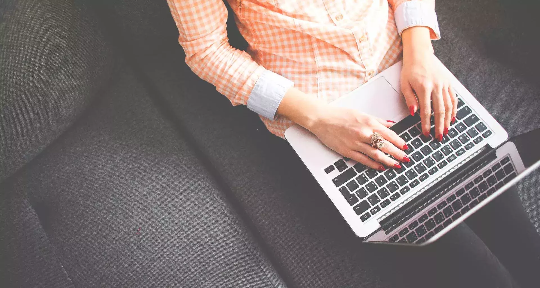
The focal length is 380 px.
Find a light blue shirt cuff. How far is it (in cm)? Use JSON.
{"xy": [268, 93], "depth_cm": 65.8}
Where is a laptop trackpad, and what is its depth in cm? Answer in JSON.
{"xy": [376, 100], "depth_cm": 66.5}
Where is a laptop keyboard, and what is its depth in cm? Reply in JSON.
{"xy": [413, 171], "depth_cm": 62.6}
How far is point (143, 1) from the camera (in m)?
0.70
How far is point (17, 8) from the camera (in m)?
0.64
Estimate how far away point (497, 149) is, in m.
0.61
